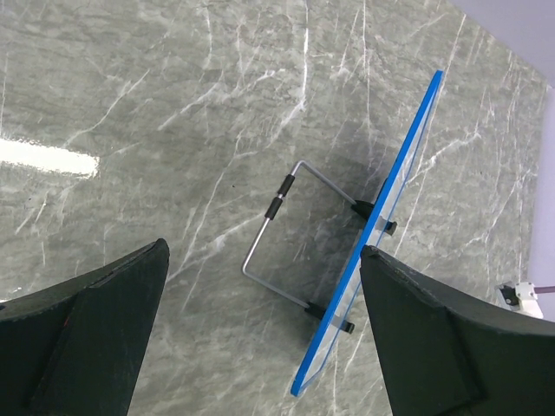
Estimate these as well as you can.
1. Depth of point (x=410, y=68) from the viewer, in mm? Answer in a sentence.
The z-distance from the camera to point (x=410, y=68) is 515 millimeters.
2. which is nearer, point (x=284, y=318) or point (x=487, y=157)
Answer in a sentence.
Of point (x=284, y=318) and point (x=487, y=157), the one in front from the camera's view is point (x=284, y=318).
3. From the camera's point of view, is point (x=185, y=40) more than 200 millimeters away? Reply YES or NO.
YES
